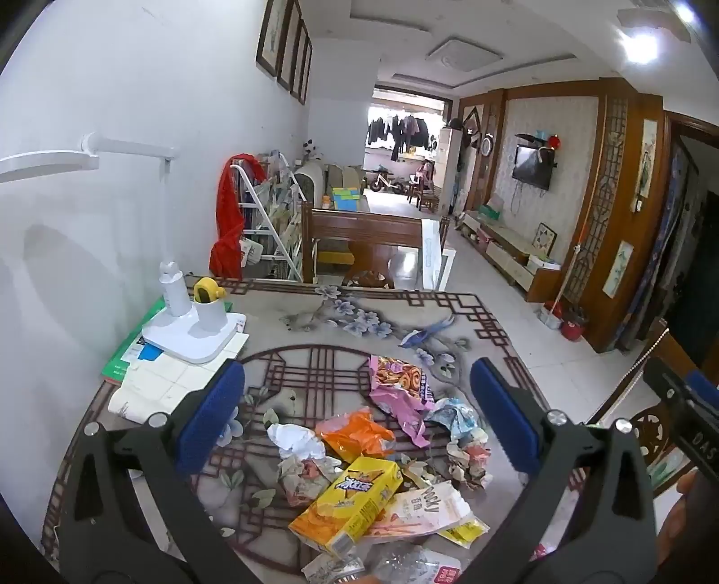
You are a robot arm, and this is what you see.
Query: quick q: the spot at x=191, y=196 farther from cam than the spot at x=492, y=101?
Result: no
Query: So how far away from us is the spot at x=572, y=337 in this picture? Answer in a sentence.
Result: The estimated depth of the spot at x=572, y=337 from the camera is 1.81 m.
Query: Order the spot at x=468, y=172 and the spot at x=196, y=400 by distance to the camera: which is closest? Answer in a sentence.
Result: Comparing how far the spot at x=468, y=172 and the spot at x=196, y=400 are from the camera, the nearer is the spot at x=196, y=400.
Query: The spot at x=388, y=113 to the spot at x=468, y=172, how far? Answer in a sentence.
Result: distance from the spot at x=388, y=113 to the spot at x=468, y=172 is roughly 2.24 m
